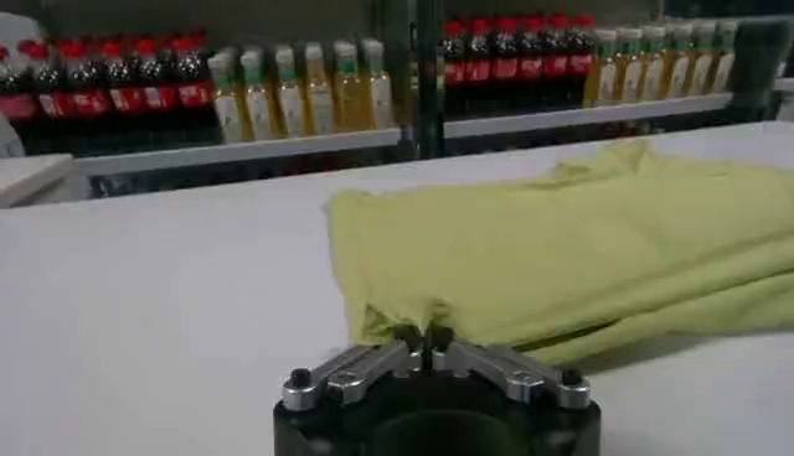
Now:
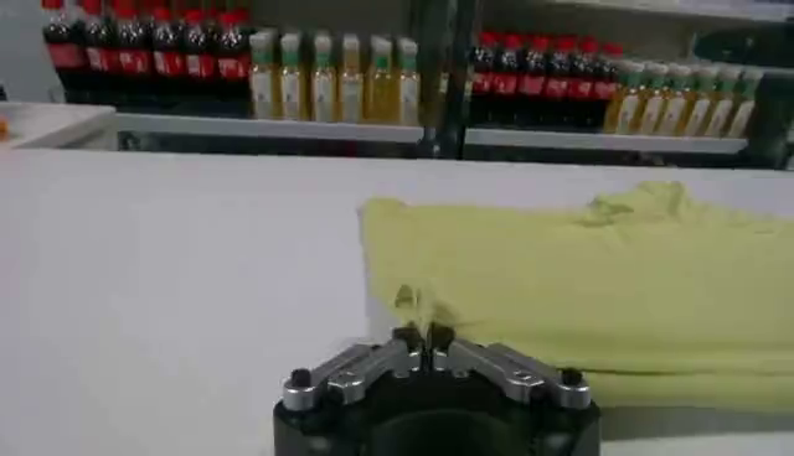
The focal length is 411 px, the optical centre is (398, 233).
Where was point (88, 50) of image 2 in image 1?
[40, 97]
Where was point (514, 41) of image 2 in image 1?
[481, 26]
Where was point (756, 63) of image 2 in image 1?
[729, 14]
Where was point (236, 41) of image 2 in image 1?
[194, 66]
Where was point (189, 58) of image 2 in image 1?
[147, 91]
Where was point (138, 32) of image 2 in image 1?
[90, 72]
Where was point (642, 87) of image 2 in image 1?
[618, 54]
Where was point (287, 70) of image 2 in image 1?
[251, 88]
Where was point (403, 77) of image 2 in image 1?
[373, 79]
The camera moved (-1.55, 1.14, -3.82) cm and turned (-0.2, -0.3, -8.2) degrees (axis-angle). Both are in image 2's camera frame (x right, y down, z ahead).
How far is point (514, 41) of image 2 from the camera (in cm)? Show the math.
Same point in image 1: (481, 26)
Lens distortion: small
Corrected for the turn = (481, 26) rotated by (0.2, 0.3, 8.2) degrees = (512, 38)
Parallax in y = 38 - 41 = -3 px, too small to triangulate
Estimated depth ≈ 104.4 cm
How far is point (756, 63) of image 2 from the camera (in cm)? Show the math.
Same point in image 1: (729, 14)
Lens distortion: small
Corrected for the turn = (729, 14) rotated by (0.2, 0.3, 8.2) degrees = (761, 61)
Parallax in x = 761 - 756 = 5 px, too small to triangulate
Estimated depth ≈ 121.4 cm
